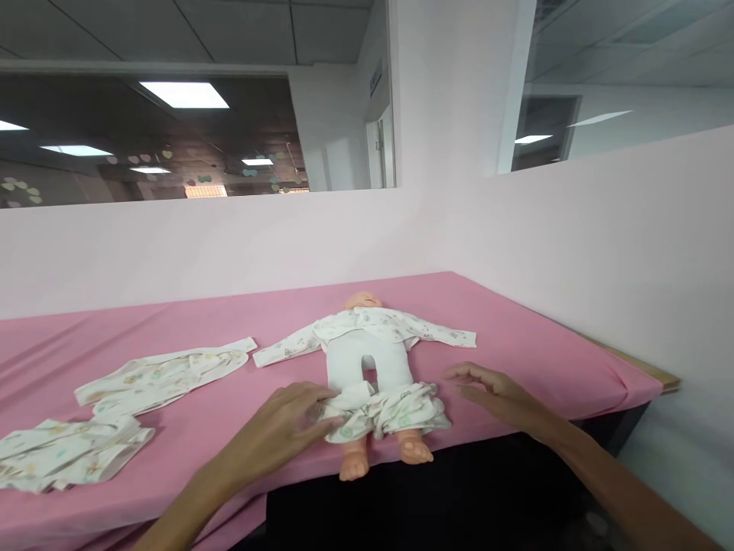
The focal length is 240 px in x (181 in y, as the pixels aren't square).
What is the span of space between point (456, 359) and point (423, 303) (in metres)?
0.337

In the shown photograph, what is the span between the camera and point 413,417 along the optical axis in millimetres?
314

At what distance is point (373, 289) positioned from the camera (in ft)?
3.250

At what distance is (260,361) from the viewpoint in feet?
1.740

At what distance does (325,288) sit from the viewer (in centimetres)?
104.6

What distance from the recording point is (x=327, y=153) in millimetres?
1928

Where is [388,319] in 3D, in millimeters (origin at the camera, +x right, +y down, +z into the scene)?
(48, 135, 558)

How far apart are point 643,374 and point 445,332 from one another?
34.6 cm

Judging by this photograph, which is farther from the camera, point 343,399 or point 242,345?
point 242,345

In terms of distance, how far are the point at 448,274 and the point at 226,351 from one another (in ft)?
2.884

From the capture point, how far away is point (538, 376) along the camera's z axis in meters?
0.448

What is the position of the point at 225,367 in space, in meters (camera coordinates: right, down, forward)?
(-0.313, 0.269, 0.533)

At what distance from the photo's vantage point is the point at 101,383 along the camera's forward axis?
482 mm

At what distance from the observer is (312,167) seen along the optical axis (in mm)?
1997

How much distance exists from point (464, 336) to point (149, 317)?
3.704 ft

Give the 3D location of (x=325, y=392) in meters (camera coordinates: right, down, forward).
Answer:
(-0.056, 0.209, 0.326)

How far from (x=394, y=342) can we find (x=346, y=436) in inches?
8.20

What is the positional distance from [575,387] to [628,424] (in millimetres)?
250

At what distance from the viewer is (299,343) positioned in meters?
0.560
